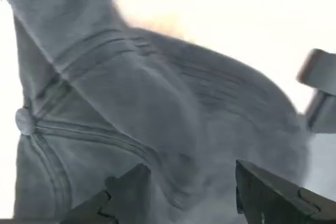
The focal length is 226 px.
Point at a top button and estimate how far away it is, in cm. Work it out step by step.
Position in the image: (25, 121)
Edge pixels: (19, 108), (29, 135)
Apparent size = √((29 - 19)² + (135 - 108)²) = 29 px
Physical size ≈ 1.9 cm
Distance = focal length · physical size / apparent size = 226 · 1.9 / 29 = 14.8 cm
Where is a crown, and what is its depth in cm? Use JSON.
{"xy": [183, 132], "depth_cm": 15.7}
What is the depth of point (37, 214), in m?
0.160
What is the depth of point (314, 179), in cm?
22.3
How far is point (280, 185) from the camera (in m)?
0.076
